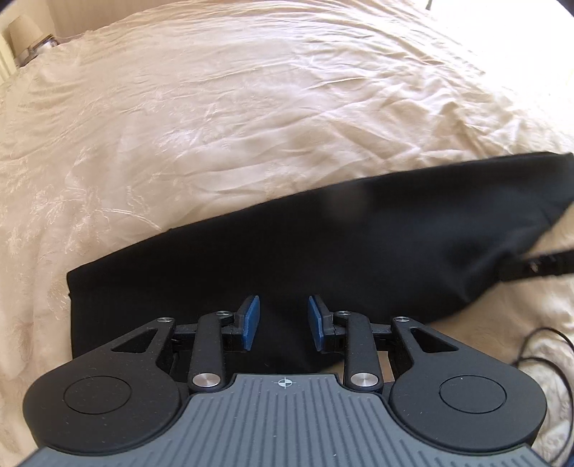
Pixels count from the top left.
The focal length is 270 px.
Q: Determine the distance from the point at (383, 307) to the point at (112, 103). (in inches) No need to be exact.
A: 19 in
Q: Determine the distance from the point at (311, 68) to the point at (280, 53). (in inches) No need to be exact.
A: 3 in
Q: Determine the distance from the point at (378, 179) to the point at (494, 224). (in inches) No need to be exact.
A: 6 in
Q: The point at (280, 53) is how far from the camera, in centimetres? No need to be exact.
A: 39 cm
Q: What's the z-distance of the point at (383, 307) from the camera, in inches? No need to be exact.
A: 7 in
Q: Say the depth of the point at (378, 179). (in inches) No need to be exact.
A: 9 in
